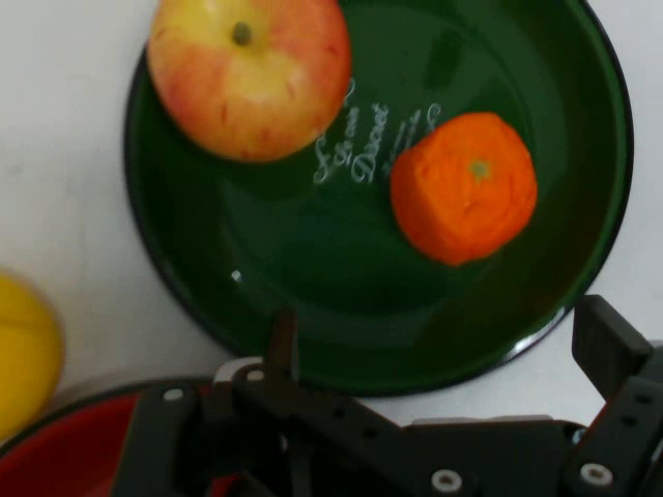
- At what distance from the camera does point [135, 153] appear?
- Estimated at 10.8in.
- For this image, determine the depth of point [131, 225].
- Around 11.9in.
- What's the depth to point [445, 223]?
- The depth is 9.9in.
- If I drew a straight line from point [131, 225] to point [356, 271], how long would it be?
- Straight line: 4.4in.
